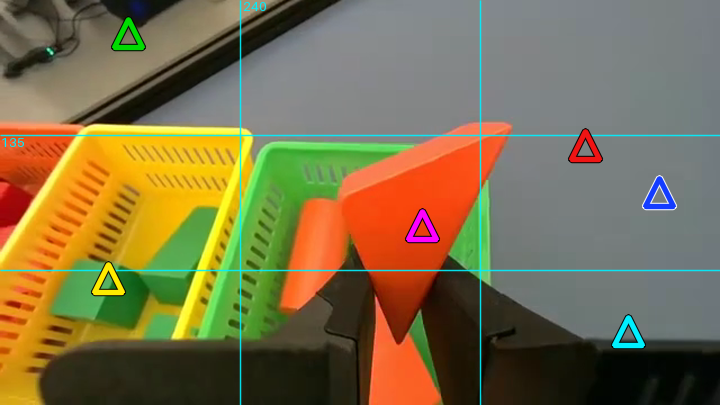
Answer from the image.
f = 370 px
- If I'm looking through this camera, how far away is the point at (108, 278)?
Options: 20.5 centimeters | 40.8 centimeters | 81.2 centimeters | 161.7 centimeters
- 20.5 centimeters
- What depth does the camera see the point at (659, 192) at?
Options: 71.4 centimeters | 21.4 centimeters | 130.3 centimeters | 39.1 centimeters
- 21.4 centimeters
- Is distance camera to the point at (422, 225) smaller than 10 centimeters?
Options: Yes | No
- Yes
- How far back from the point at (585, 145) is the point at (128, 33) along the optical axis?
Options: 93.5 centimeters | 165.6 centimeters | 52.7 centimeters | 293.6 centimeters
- 165.6 centimeters
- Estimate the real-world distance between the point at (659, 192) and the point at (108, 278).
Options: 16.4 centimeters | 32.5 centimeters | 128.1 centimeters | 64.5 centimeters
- 32.5 centimeters
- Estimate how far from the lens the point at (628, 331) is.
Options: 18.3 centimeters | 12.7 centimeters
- 18.3 centimeters
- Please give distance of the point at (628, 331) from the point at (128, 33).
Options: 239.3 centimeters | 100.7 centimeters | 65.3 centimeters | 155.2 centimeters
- 239.3 centimeters
